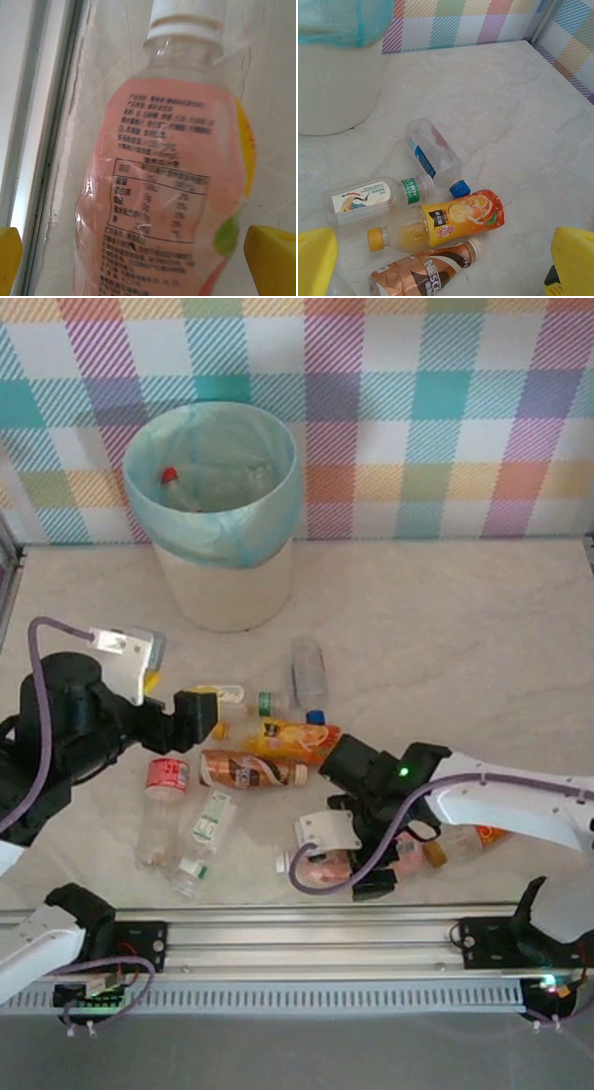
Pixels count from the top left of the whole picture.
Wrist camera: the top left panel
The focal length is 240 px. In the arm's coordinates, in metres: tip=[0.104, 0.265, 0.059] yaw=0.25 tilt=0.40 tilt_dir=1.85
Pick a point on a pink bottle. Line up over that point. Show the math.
Pink bottle: pixel (168, 185)
Going straight down, the gripper lands at: (133, 204)
Offset right in the picture ~ 0.012 m
Offset up in the picture ~ 0.025 m
Picture right, in the arm's axes = (cos(yaw), sin(yaw)) = (cos(0.25), sin(0.25)) = (0.969, 0.247)
Picture up, in the arm's axes = (-sin(yaw), cos(yaw)) = (-0.247, 0.969)
Move = offset right * picture right + offset up * picture up = 0.012 * (0.969, 0.247) + 0.025 * (-0.247, 0.969) = (0.005, 0.027) m
New position = tip + move = (0.104, 0.265) + (0.005, 0.027) = (0.109, 0.292) m
Distance to move = sqrt(0.005**2 + 0.027**2) = 0.027 m
Lined up before moving (within 0.02 m)? 0.027 >= 0.02, so no
